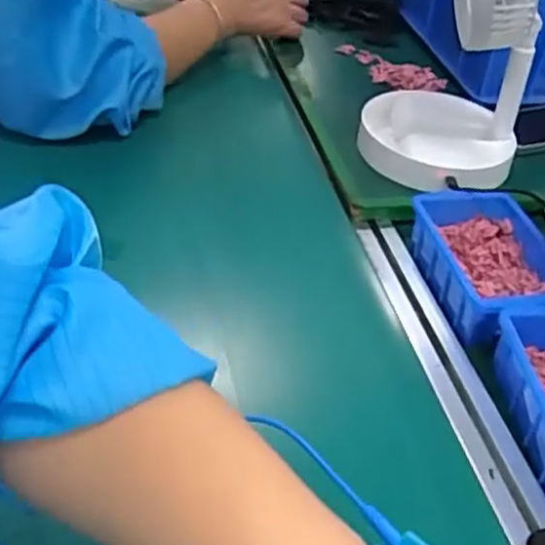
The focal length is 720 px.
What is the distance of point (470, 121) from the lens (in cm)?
72.8

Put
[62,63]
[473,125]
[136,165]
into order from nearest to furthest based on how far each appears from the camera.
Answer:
1. [62,63]
2. [473,125]
3. [136,165]

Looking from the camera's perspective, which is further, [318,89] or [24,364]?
[318,89]

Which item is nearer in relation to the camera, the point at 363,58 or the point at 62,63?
the point at 62,63

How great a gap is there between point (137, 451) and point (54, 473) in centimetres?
3.4

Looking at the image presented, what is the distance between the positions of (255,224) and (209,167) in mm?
105

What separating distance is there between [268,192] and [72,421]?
677mm

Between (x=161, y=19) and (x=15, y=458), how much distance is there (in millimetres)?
672

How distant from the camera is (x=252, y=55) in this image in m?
0.90

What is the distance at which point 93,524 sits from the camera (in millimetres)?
280

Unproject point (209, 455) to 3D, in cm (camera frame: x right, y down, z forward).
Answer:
(-2.3, 6.7, 26.7)

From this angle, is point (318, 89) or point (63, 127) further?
point (318, 89)

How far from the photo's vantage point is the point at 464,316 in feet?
1.80

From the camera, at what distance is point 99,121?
27.82 inches

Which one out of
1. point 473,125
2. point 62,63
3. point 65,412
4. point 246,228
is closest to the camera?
point 65,412

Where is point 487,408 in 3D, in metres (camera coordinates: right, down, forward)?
(0.156, 0.098, 0.509)

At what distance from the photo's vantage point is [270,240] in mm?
958

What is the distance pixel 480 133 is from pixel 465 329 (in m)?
0.25

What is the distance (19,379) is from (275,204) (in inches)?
27.07

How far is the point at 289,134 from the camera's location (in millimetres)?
865

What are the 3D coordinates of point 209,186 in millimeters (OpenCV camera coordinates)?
(-76, -105, 904)

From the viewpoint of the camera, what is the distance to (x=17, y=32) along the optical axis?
622 mm

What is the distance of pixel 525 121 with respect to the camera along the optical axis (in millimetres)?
806
